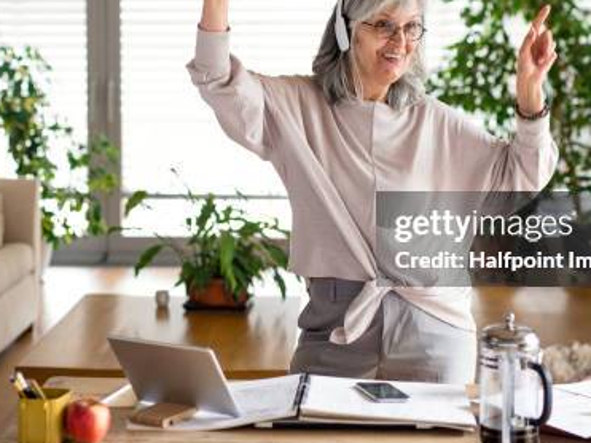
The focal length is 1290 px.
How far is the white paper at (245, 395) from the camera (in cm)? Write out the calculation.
Edge pixels: (155, 428), (297, 412)
Actual size across the view: about 25.0 cm
Apparent size = sqrt((297 - 155)^2 + (428 - 412)^2) = 143 px
Distance = focal length * actual size / apparent size = 1290 * 25.0 / 143 = 225.5 cm
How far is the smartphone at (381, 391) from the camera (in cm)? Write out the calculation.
Edge pixels: (357, 391), (406, 393)
Actual size across the view: about 8.8 cm
Apparent size = sqrt((406 - 357)^2 + (393 - 391)^2) = 49 px
Distance = focal length * actual size / apparent size = 1290 * 8.8 / 49 = 231.7 cm
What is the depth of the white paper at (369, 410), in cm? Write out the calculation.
Edge pixels: (301, 398), (472, 409)
Actual size across the view: about 29.7 cm
Apparent size = sqrt((472 - 301)^2 + (409 - 398)^2) = 171 px
Distance = focal length * actual size / apparent size = 1290 * 29.7 / 171 = 224.1 cm
